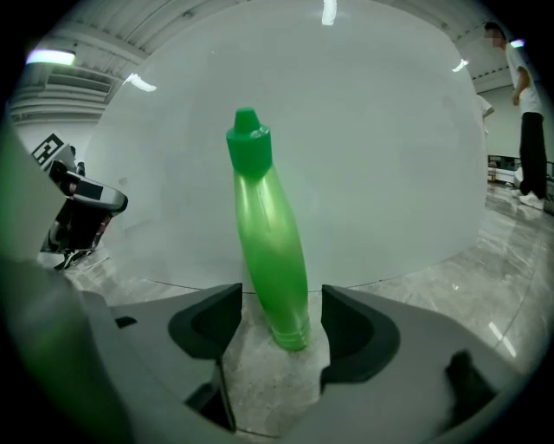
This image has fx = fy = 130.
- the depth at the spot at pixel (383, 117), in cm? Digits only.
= 17.1
